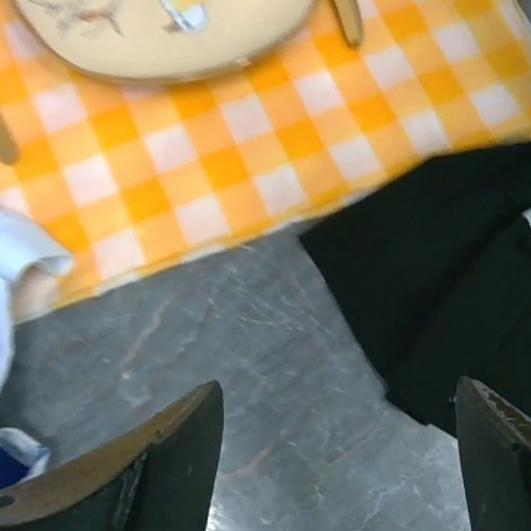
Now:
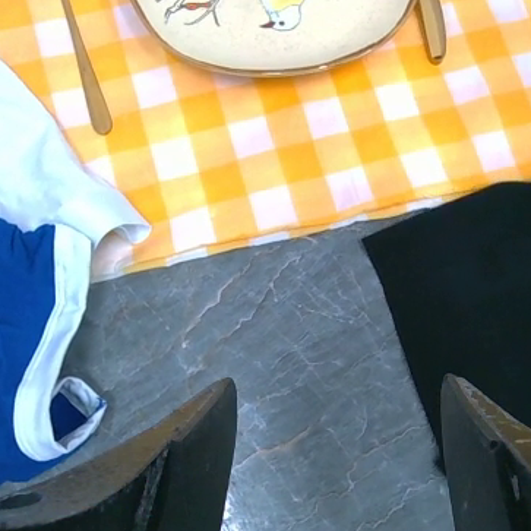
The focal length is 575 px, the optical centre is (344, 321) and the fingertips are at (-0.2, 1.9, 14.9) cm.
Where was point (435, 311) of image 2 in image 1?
[386, 304]
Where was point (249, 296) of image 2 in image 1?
[189, 315]
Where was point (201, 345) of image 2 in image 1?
[144, 375]
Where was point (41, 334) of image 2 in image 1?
out of view
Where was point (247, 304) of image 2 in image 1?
[188, 325]
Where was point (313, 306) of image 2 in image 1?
[258, 316]
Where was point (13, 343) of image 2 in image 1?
out of view
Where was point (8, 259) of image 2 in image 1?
out of view
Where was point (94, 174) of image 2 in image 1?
[5, 208]
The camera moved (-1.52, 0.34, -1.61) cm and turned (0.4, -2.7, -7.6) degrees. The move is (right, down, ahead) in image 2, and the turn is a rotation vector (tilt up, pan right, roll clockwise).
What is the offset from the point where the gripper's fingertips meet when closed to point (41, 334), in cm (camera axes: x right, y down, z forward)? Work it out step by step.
Same point in image 1: out of view, so can't triangulate
Depth ≈ 30.9 cm
Right of the camera = (x - centre x) · depth / focal length = (41 - 344) · 30.9 / 575 = -16.3 cm
Down from the camera = (y - centre y) · depth / focal length = (334 - 321) · 30.9 / 575 = 0.7 cm
Offset = (right, down, depth) - fingertips = (-16.3, 0.7, 30.9) - (-0.2, 1.9, 14.9) = (-16.1, -1.2, 16.0) cm
If I closed now, would that point be between the fingertips? no
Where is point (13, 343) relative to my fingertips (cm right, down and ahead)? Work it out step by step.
Same point in image 1: out of view, so can't triangulate
Depth ≈ 30.1 cm
Right of the camera ≈ -17.5 cm
Down from the camera ≈ 1.1 cm
Offset = (right, down, depth) - fingertips = (-17.5, 1.1, 30.1) - (-0.2, 1.9, 14.9) = (-17.3, -0.8, 15.2) cm
If I closed now, would that point be between the fingertips? no
